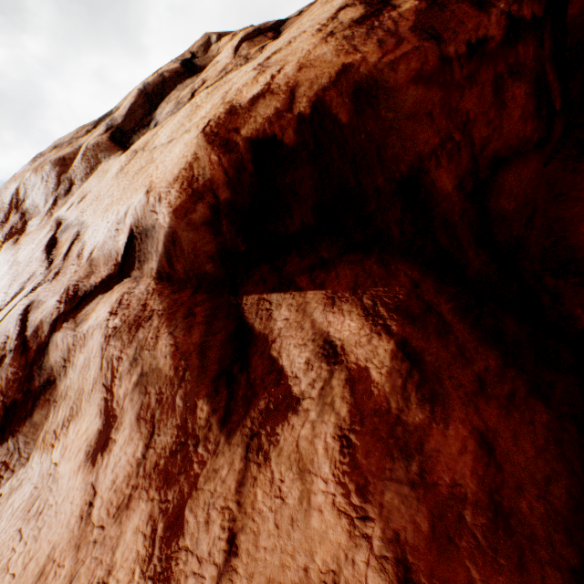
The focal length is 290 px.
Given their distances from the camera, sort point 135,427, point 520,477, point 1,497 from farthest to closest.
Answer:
1. point 1,497
2. point 135,427
3. point 520,477

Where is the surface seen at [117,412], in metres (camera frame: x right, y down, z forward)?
(-1.65, 1.14, 2.75)

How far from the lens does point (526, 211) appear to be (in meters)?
3.16

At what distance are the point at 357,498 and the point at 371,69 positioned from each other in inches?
156

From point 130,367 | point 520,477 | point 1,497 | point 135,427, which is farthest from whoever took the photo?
point 1,497

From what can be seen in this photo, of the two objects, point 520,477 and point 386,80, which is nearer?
point 520,477

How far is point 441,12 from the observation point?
3.31 meters

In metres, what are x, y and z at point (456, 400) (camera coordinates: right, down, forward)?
(1.19, 0.78, 2.11)

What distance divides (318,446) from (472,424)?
1.07 metres

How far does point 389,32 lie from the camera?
3.31 metres

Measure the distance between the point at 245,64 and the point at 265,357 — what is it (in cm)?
594

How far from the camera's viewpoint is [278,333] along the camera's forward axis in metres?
2.76

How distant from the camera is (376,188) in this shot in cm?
339

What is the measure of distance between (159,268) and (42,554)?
2.65m

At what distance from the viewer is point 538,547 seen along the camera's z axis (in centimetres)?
166

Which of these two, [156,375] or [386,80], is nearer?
[156,375]

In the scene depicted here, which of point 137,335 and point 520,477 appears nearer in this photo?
point 520,477

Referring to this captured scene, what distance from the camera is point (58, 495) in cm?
270

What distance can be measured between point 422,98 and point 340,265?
2.09m

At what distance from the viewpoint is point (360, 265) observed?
312 cm

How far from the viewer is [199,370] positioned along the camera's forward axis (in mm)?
2602

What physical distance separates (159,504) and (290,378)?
132 centimetres

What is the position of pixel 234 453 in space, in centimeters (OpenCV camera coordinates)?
(-44, 124, 225)
